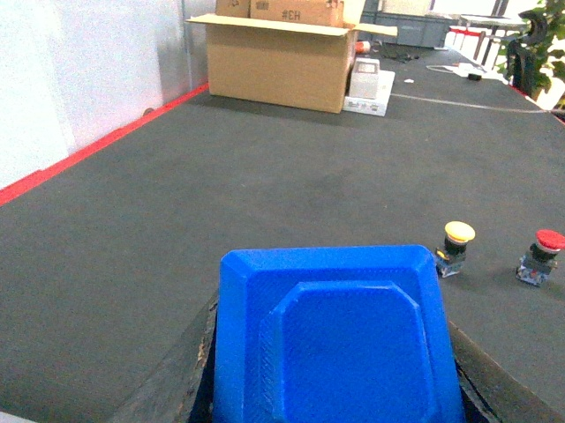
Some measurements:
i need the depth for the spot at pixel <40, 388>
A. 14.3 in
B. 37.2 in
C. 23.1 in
A
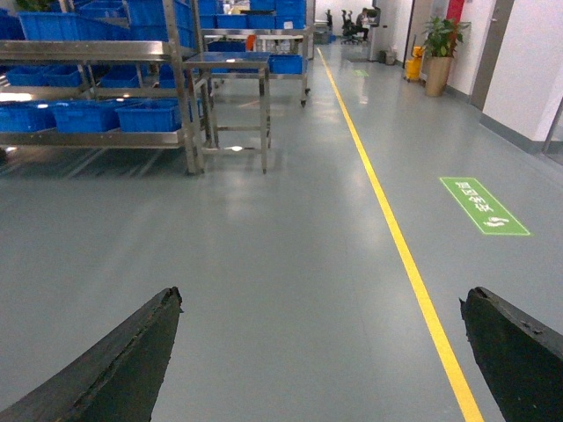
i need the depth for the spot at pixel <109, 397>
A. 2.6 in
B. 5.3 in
A
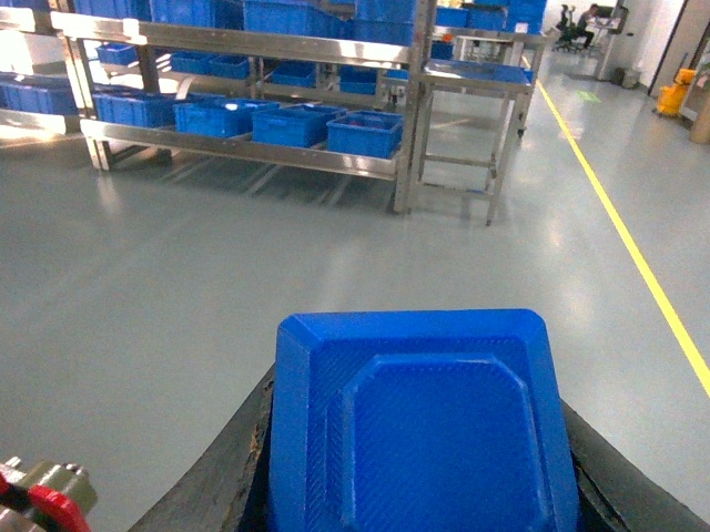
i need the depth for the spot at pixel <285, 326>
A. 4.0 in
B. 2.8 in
B
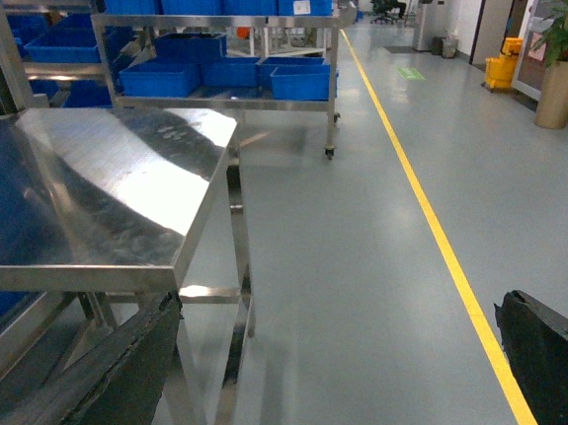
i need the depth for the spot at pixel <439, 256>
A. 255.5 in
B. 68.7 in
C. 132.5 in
B
